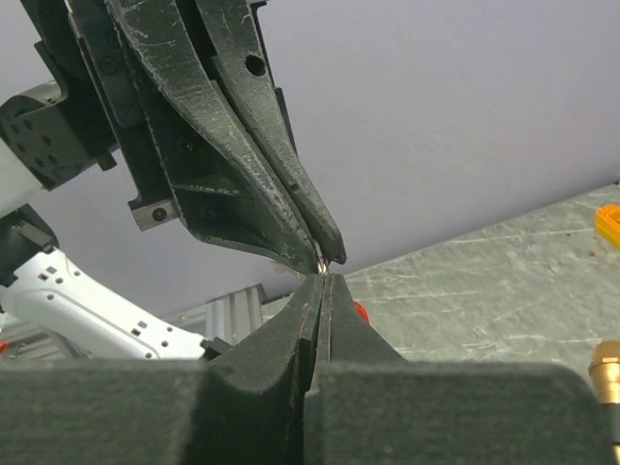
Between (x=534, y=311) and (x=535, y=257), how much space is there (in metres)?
0.115

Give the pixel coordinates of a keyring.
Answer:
[321,268]

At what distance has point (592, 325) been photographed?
1.820 ft

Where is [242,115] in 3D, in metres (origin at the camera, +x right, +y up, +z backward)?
(-0.024, 0.042, -0.164)

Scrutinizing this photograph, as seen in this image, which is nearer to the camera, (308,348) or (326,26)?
(308,348)

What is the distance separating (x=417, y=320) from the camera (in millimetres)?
643

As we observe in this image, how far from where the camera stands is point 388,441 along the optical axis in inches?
1.18

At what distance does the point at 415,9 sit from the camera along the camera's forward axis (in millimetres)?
617

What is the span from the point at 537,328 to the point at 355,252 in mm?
320

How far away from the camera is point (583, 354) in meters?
0.527

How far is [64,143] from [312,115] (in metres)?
0.425

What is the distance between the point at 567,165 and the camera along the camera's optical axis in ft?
2.601

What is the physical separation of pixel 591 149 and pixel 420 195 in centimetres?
33.3

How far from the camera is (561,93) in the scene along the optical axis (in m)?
0.722

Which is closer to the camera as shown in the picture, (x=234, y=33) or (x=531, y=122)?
(x=234, y=33)

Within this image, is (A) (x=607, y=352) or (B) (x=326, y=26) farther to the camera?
(B) (x=326, y=26)

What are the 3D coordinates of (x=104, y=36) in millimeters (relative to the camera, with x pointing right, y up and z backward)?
(-74, 71, -171)

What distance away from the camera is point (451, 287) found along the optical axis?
26.75 inches
